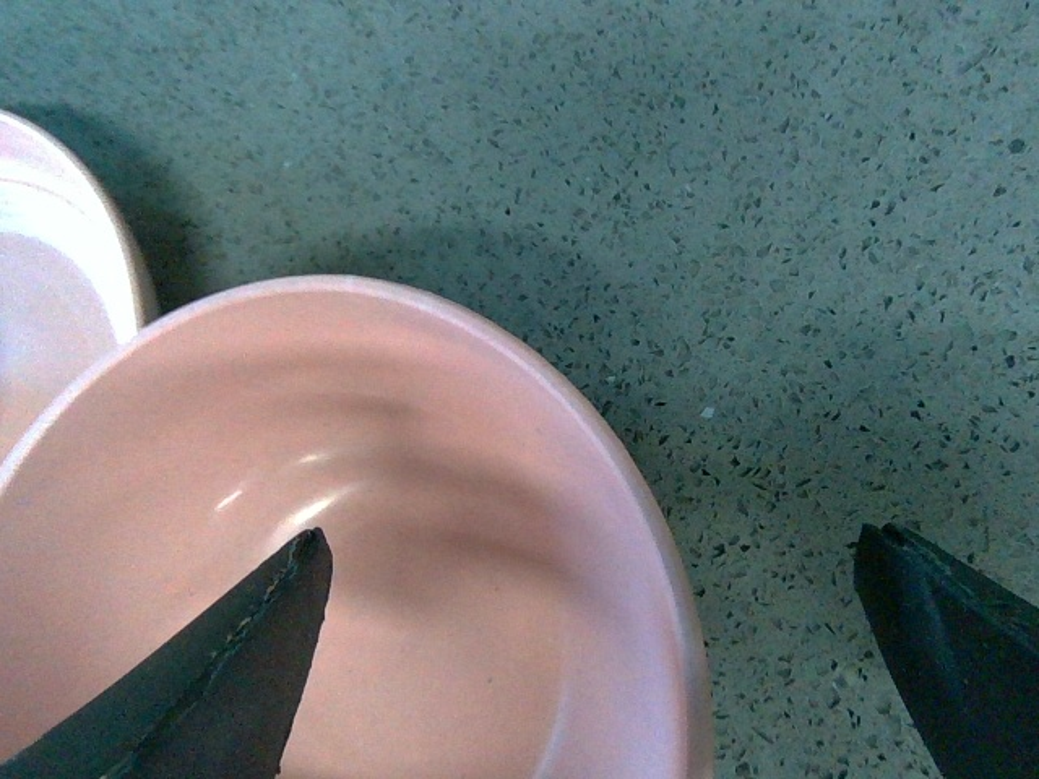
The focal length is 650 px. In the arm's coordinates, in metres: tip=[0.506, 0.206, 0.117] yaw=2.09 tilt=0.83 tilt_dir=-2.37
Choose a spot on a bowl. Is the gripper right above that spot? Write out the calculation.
Bowl: pixel (510, 633)
Where the gripper would land: (611, 555)
Gap right in the image ≈ -0.022 m
Gap up in the image ≈ -0.018 m
Image right, in the arm's axes = (cos(yaw), sin(yaw)) = (cos(2.09), sin(2.09)) = (-0.496, 0.868)
Image up, in the arm's axes = (-sin(yaw), cos(yaw)) = (-0.868, -0.496)
Move = gap right × image right + gap up × image up = -0.022 × (-0.496, 0.868) + (-0.018) × (-0.868, -0.496) = (0.027, -0.010) m
Goal = tip + move = (0.506, 0.206) + (0.027, -0.010) = (0.533, 0.196) m
Distance to move = √(0.027² + (-0.010)²) = 0.029 m
Lined up (within 0.02 m)? 0.029 ≥ 0.02, so no
